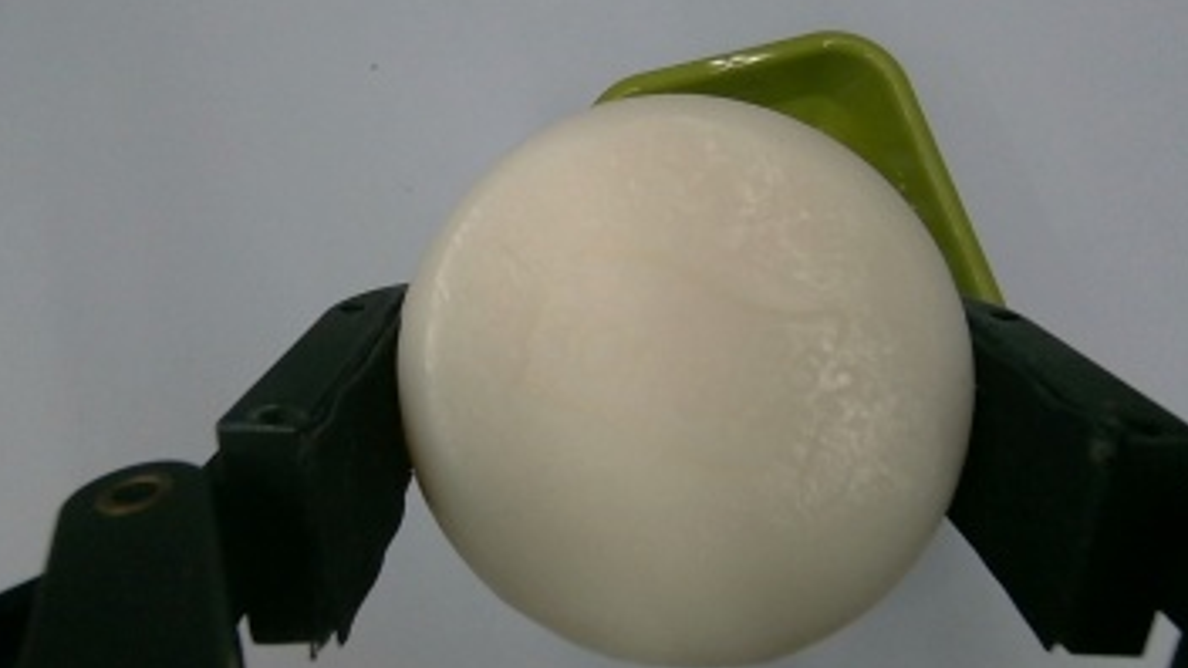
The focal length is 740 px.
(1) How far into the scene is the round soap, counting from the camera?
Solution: 7.3 cm from the camera.
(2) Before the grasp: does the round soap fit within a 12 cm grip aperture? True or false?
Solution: True
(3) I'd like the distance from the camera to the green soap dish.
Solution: 21.2 cm or so.
